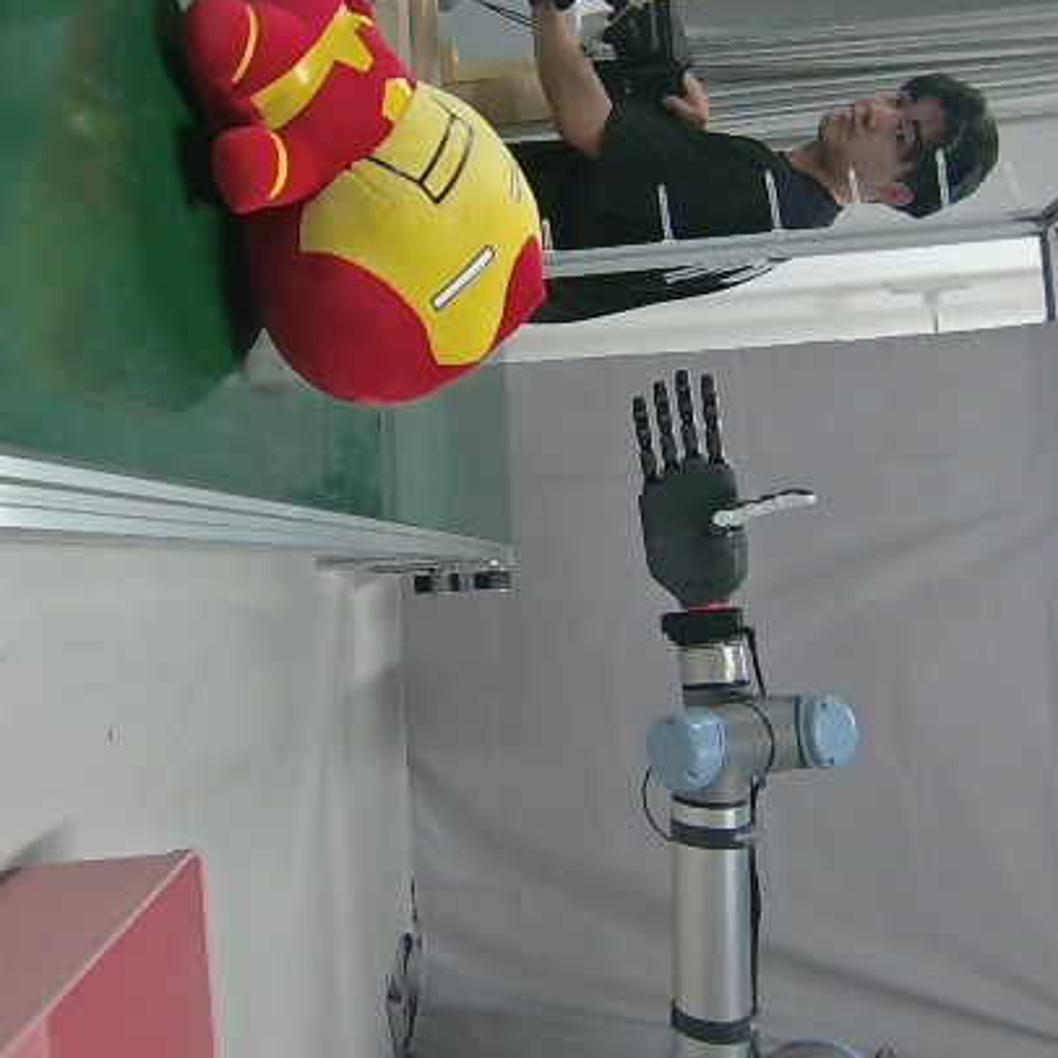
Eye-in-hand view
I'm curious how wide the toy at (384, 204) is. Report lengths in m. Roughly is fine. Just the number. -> 0.10
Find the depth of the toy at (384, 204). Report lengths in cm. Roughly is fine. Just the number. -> 45
